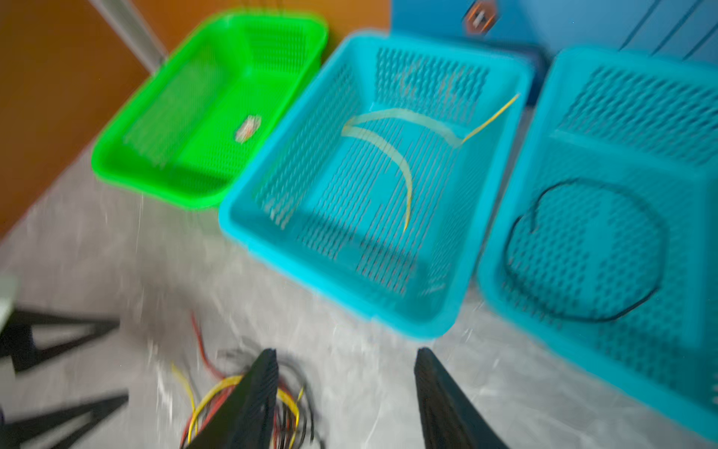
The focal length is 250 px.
In camera coordinates, the teal basket at (599, 265) has a depth of 30.2 cm.
In the left-right direction, the teal basket at (599, 265) is displaced from the claw by 29.7 cm to the right.
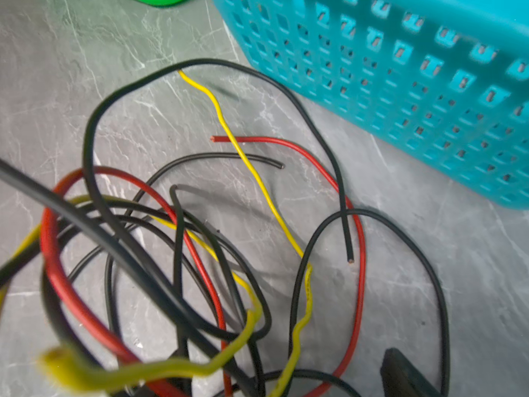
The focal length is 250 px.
In camera coordinates, the teal basket at (514, 89) has a depth of 7.6 cm.
In the left-right direction, the teal basket at (514, 89) is displaced from the claw by 6.6 cm to the right.
